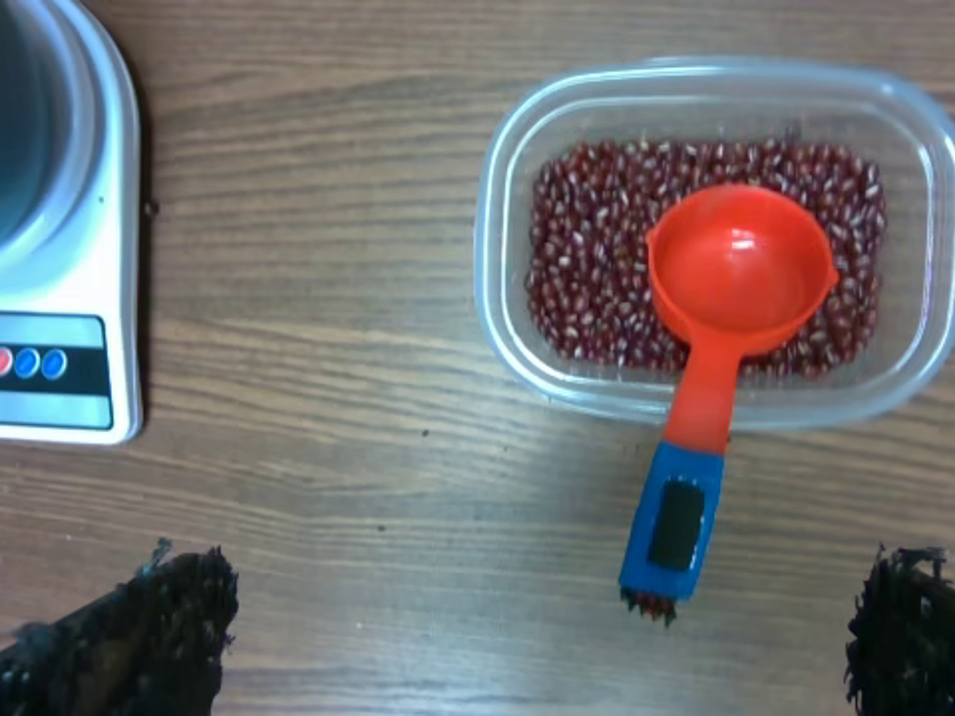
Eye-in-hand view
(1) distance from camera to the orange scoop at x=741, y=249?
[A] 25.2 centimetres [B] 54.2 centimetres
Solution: A
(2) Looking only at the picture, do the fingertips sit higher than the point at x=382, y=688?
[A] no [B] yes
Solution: B
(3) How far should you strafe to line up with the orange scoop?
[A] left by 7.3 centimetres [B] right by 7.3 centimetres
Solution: B
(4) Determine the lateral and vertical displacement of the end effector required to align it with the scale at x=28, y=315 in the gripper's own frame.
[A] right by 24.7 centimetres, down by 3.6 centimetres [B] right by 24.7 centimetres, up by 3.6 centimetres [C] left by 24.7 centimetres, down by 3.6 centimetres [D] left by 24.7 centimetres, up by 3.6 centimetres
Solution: C
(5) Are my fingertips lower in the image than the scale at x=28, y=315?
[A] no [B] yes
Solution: B
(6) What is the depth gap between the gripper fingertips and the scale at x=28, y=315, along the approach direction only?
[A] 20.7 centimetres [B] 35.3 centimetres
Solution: A
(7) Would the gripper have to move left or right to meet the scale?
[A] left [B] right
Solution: A
